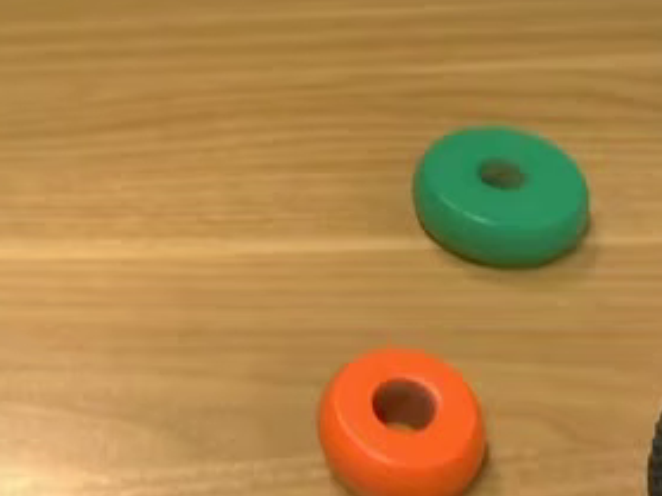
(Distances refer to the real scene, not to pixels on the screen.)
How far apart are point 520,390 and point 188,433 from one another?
96 mm

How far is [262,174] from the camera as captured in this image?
1.138 ft

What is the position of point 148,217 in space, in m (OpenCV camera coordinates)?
(-0.065, -0.011, 0.325)

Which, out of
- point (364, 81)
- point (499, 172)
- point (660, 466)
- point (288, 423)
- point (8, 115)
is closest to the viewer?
point (660, 466)

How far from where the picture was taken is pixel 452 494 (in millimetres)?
247

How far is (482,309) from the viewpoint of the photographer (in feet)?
1.00

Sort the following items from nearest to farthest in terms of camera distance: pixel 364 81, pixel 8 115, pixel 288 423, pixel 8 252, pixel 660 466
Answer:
pixel 660 466, pixel 288 423, pixel 8 252, pixel 8 115, pixel 364 81

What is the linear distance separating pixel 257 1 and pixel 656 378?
25.1cm

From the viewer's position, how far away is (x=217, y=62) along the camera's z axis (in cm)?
39.9

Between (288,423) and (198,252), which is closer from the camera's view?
(288,423)

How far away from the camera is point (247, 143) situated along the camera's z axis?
35.9 cm

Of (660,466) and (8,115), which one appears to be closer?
(660,466)

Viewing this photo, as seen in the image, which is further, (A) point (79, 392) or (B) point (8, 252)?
(B) point (8, 252)

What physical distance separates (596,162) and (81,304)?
0.650 feet

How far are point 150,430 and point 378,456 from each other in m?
0.07

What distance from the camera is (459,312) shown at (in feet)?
1.00

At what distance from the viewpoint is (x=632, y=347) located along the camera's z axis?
29.9 centimetres

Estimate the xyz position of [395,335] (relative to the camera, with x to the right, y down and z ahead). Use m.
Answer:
(0.019, 0.026, 0.295)

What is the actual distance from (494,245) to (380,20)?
162mm

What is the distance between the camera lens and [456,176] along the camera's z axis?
32.2 cm

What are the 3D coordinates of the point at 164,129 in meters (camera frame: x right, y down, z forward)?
(-0.066, -0.047, 0.363)

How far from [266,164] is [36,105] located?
0.10 m

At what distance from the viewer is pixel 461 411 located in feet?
0.83
